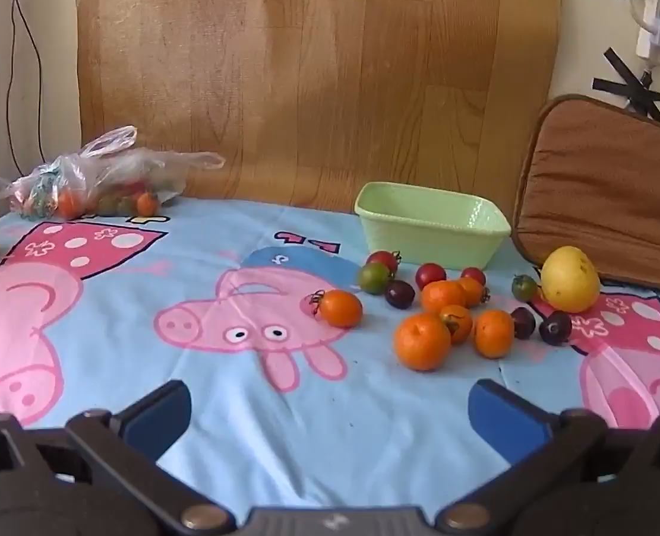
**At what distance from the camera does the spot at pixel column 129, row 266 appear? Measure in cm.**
42.1 centimeters

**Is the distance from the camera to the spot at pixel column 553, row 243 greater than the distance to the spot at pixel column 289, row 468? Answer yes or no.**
Yes

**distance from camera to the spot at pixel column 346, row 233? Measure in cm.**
54.3 centimeters

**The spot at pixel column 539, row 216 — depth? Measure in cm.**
60.4 centimeters

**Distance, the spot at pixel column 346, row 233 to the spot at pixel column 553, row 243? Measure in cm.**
29.4 centimeters

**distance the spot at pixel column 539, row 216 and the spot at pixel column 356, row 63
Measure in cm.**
34.5 centimeters

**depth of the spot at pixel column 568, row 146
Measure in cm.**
55.7 centimeters

